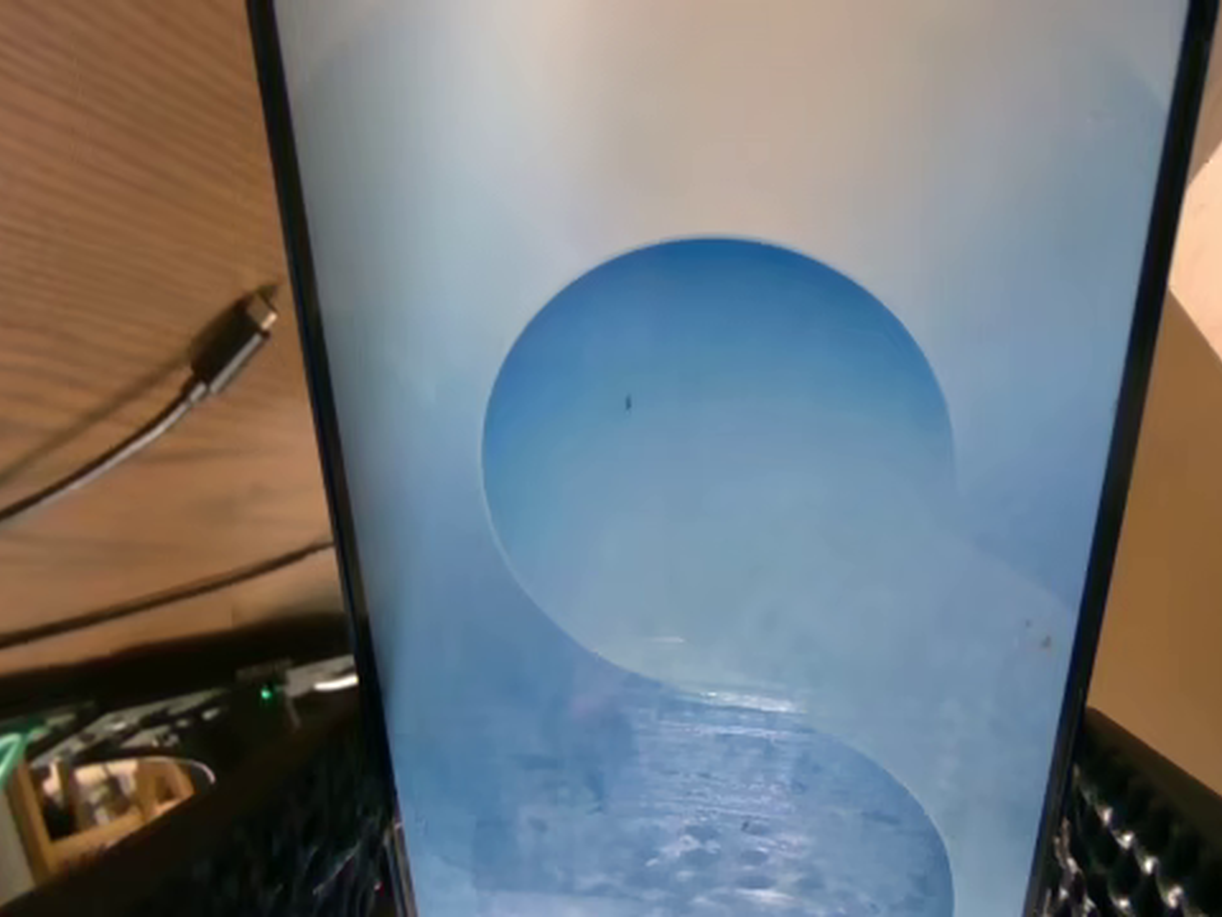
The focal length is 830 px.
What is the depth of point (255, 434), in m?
0.29
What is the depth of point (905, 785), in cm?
8.6
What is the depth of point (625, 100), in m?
0.07
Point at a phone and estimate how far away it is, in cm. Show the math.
Position in the image: (734, 245)
Opposite edges: (324, 458), (1131, 458)
Apparent size = 1131 - 324 = 807 px
Physical size ≈ 7.4 cm
Distance = focal length * physical size / apparent size = 830 * 7.4 / 807 = 7.6 cm
